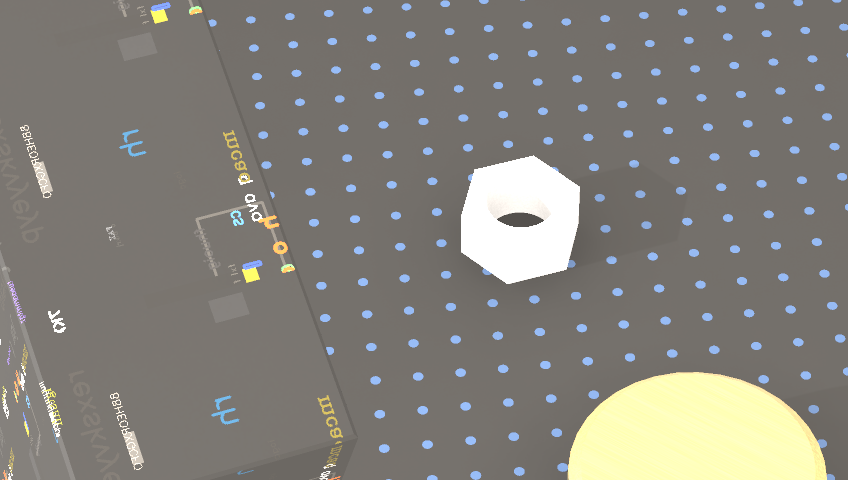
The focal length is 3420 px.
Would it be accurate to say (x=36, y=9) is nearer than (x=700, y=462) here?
Yes

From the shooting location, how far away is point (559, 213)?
1213mm

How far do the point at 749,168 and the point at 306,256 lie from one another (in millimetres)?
167

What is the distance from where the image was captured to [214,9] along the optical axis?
1308mm

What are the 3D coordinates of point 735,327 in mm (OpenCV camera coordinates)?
(110, 31, 1205)

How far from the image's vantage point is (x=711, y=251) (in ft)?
4.029

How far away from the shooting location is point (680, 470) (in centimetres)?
112.1

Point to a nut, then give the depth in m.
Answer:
(516, 196), 1.234 m

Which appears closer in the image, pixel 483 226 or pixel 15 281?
pixel 15 281

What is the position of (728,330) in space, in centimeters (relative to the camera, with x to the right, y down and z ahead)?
(10.7, 3.2, 120.4)

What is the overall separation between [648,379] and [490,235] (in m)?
0.091

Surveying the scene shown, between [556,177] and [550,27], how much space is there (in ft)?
0.316

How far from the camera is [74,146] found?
70.2 cm

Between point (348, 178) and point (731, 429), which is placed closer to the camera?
point (731, 429)

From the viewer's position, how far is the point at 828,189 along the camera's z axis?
4.091 ft

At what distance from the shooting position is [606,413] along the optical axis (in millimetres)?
1137

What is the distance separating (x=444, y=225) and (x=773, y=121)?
0.132 metres

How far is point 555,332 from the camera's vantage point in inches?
47.42
